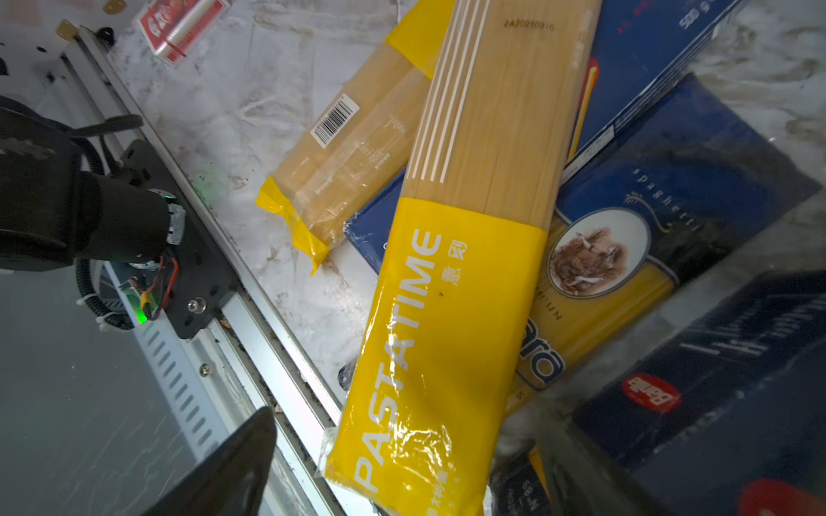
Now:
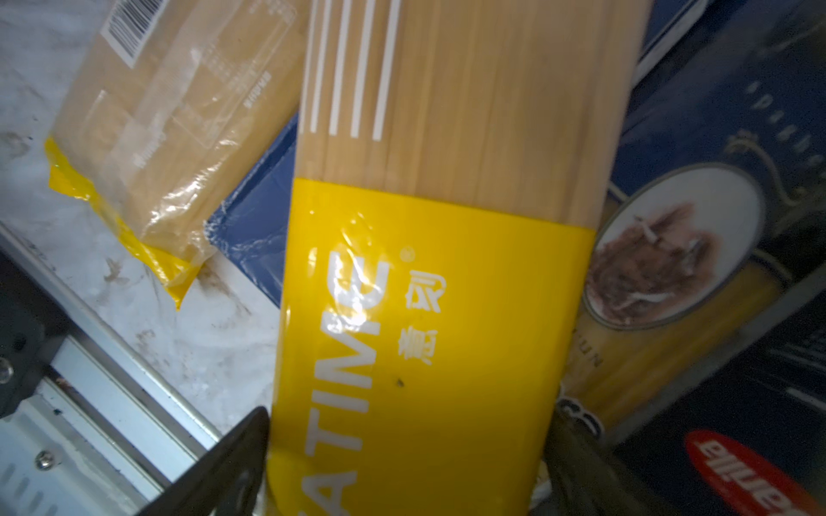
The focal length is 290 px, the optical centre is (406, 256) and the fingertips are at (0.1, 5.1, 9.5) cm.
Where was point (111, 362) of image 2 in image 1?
[257, 311]
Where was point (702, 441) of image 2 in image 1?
[631, 379]
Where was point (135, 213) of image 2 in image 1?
[309, 216]
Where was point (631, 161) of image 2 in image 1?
[574, 204]
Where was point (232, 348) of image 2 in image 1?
[333, 307]
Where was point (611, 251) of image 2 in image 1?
[564, 251]
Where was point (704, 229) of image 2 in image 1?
[617, 242]
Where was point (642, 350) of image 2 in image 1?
[586, 313]
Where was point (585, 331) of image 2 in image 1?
[550, 297]
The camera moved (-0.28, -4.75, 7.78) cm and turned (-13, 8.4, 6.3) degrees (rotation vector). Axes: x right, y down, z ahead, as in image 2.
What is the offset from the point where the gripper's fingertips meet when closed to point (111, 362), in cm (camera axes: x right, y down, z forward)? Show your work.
Same point in image 1: (257, 311)
Lens distortion: small
With the camera's turn undone = (257, 311) rotated by (13, -8.4, -6.3) degrees = (207, 266)
Shift in x = 207 - 111 = 96 px
Pixels from centre = 207 - 406 = -199 px
Depth = (focal length × move right - pixels from centre × move ahead) / shift = (290 × (-0.28) - (-199) × 7.78) / 96 = (-81.2 - (-1548.22)) / 96 = 1467.02 / 96 = 15.3 cm
Right of the camera ≈ -15.6 cm
Down from the camera ≈ 5.2 cm
Offset = (right, down, depth) - fingertips = (-15.6, 5.2, 15.3) - (0.1, 5.1, 9.5) = (-15.7, 0.1, 5.8) cm
Between the fingers? no
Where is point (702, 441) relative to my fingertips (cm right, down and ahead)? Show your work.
Same point in image 1: (631, 379)
Lens distortion: small
With the camera's turn undone = (631, 379) rotated by (13, -8.4, -6.3) degrees = (567, 280)
Shift in y = 280 - 441 = -161 px
Pixels from centre = 280 - 256 = 24 px
Depth = (focal length × move down - pixels from centre × move ahead) / shift = (290 × (-4.75) - 24 × 7.78) / (-161) = (-1377.5 - 186.72) / (-161) = -1564.22 / (-161) = 9.7 cm
Right of the camera ≈ 9.9 cm
Down from the camera ≈ 5.8 cm
Offset = (right, down, depth) - fingertips = (9.9, 5.8, 9.7) - (0.1, 5.1, 9.5) = (9.8, 0.7, 0.2) cm
Between the fingers? no
